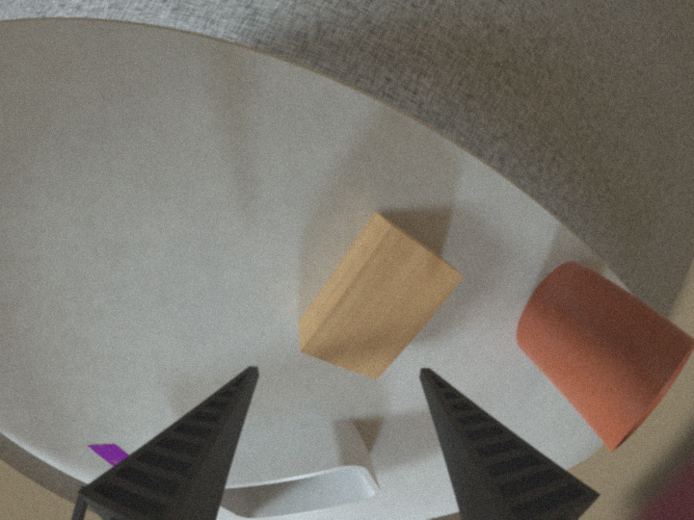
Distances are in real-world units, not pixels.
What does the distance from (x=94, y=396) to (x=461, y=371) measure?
11.10 inches

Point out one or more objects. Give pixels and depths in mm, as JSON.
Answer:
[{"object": "mug", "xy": [601, 349], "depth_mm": 115}, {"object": "block", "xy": [376, 299], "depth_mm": 125}, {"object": "tray", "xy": [300, 462], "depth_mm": 161}]

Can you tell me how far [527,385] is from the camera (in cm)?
23.0

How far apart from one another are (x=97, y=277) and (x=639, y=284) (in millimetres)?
2796

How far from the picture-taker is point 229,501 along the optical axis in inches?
7.11

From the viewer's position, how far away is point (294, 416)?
18.1 centimetres

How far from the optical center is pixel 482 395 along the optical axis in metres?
0.215

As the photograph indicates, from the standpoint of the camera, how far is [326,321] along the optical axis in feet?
0.408

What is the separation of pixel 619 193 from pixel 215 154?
1.827 meters

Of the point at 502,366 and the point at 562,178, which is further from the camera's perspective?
the point at 562,178

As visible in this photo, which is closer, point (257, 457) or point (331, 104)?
point (331, 104)

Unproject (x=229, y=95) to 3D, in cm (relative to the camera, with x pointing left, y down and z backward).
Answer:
(4.9, -6.8, -10.1)

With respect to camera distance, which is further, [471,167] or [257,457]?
[257,457]

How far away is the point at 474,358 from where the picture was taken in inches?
7.51

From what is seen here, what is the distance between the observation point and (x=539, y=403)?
25.7 cm

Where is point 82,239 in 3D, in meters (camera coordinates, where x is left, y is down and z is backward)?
(0.138, -0.011, -0.108)

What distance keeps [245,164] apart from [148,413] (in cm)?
19.2

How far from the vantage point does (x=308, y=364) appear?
163 mm
